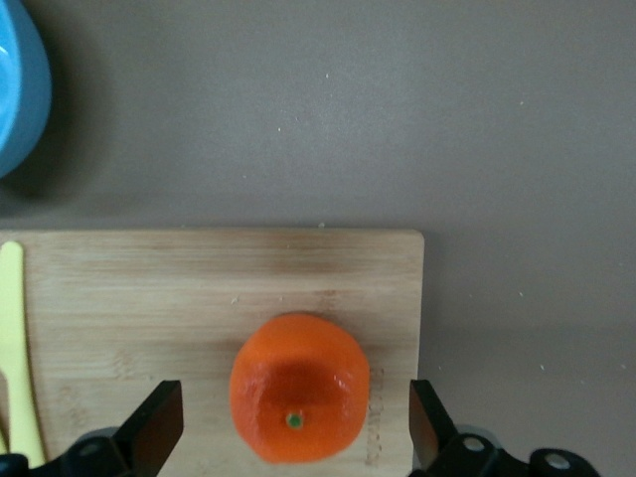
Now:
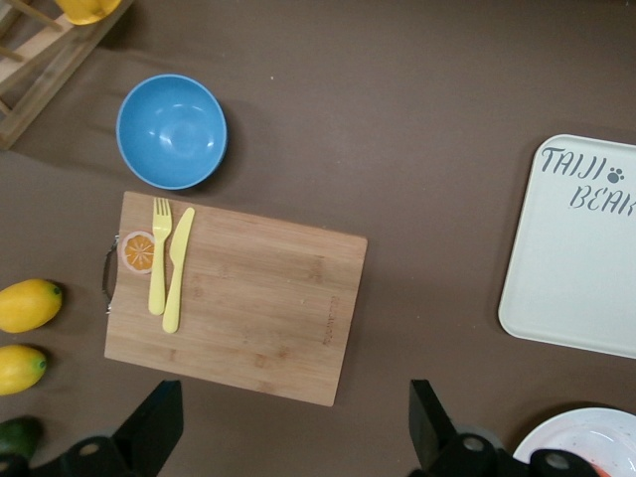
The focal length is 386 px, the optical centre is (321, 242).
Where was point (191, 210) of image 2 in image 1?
[12, 246]
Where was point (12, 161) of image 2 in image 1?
out of view
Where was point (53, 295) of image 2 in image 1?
out of view
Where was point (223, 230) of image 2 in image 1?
[99, 276]
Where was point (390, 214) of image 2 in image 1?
[457, 170]
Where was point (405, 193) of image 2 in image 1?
[484, 119]
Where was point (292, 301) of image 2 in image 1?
hidden
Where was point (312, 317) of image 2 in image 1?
hidden
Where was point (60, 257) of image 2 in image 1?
out of view
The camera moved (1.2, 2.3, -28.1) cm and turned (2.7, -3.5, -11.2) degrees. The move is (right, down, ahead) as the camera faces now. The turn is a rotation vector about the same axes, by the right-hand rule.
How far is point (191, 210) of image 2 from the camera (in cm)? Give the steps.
Same point in image 1: (12, 246)
Lens distortion: small
With the camera's turn undone = (12, 246) rotated by (-2.7, 3.5, 11.2) degrees = (52, 208)
Shift in x = 52 − 191 = -139 px
Pixels from centre = 52 − 321 = -269 px
Depth = (focal length × move right − pixels from centre × move ahead) / shift = (386 × 1.2 − (-269) × (-28.1)) / (-139) = (463.2 − 7558.9) / (-139) = -7095.7 / (-139) = 51.0 cm
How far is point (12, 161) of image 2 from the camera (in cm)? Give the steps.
Same point in image 1: out of view, so can't triangulate
Depth by eye ≈ 53.4 cm
